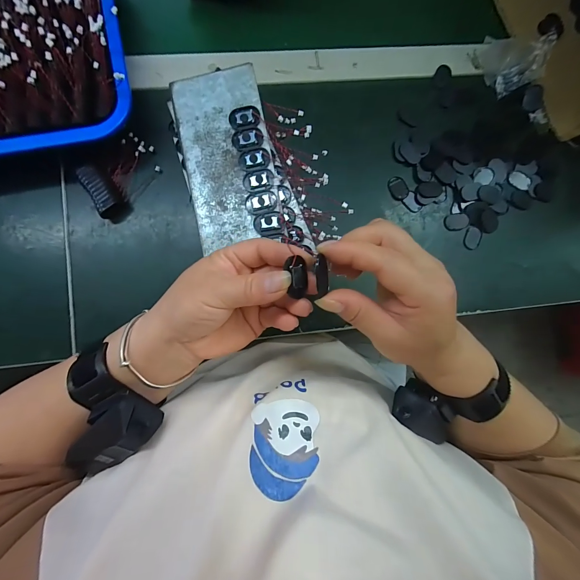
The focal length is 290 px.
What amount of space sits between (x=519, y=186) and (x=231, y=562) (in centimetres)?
46.5

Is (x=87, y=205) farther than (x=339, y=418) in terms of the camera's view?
Yes

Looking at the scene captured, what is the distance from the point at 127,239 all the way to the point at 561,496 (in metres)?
0.443

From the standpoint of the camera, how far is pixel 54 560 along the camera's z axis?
13.8 centimetres

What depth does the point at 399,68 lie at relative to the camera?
1.160 feet

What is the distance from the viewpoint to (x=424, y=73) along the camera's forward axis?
1.177 ft

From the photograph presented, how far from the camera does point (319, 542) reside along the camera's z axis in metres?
0.160

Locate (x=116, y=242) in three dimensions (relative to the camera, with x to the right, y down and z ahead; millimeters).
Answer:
(-192, -52, 323)

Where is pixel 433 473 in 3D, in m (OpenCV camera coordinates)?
(0.097, 0.124, 0.197)

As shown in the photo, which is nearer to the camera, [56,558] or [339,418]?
[56,558]

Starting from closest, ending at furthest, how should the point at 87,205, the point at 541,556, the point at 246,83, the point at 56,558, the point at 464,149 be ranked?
the point at 56,558, the point at 541,556, the point at 246,83, the point at 87,205, the point at 464,149

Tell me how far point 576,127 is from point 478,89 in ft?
0.429

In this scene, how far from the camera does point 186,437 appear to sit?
194 millimetres

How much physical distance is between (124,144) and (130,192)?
0.052 metres

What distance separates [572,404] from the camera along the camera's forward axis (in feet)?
3.737

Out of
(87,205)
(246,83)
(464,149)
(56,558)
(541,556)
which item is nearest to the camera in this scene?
(56,558)

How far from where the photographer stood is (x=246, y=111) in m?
0.266

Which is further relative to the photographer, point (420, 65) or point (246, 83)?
point (420, 65)

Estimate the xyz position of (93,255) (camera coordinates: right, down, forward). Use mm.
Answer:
(-214, -38, 319)

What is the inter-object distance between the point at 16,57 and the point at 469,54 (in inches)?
19.21

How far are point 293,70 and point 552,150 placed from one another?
0.338 meters

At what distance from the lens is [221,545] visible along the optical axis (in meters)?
0.151

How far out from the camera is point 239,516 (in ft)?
0.541
